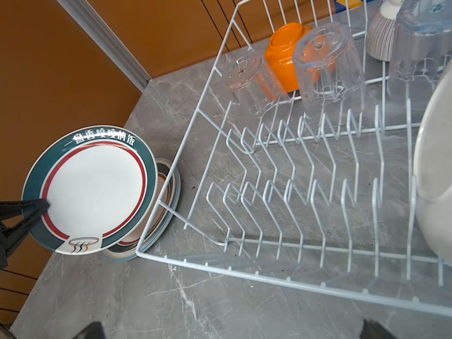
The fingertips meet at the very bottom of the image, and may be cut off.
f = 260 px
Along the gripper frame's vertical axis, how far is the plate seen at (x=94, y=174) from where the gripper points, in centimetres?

8.4 down

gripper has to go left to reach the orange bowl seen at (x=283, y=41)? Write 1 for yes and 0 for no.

0

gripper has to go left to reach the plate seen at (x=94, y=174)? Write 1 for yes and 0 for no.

1

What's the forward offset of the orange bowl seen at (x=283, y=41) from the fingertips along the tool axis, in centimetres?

39.4

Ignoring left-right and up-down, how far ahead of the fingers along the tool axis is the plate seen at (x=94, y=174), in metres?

0.326

